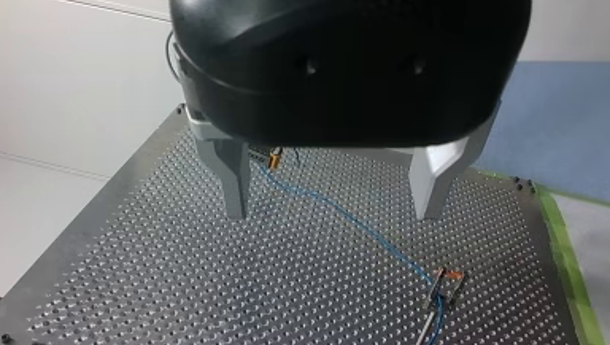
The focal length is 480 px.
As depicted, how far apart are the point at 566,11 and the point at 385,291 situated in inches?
40.82

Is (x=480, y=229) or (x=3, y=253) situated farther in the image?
(x=3, y=253)

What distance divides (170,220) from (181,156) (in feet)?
0.628

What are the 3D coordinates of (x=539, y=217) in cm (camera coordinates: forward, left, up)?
(98.0, -47.1, -9.0)

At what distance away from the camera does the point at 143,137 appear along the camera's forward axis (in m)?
1.773

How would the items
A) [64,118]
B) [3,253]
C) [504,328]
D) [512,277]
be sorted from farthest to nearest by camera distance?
[64,118] > [3,253] > [512,277] > [504,328]

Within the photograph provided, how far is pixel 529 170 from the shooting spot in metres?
1.141

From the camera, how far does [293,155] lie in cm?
101.9

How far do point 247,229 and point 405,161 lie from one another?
0.439m

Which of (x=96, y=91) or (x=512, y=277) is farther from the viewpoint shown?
(x=96, y=91)

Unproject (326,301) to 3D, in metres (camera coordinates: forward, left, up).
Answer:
(0.698, -0.031, -0.187)

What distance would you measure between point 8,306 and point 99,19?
3.879ft

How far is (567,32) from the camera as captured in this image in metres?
1.357

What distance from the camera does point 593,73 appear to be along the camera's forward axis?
1.296 metres

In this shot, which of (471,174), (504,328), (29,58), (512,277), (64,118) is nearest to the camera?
(504,328)

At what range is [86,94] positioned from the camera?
5.597 feet

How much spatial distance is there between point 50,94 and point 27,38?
0.660 feet

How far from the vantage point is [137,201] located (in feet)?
2.657

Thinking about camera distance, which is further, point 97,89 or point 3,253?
point 97,89

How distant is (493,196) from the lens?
1016 millimetres

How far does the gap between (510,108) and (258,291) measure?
880 mm

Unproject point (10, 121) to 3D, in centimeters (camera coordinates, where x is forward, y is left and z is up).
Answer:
(182.1, 111.5, 19.2)

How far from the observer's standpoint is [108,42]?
1.581m
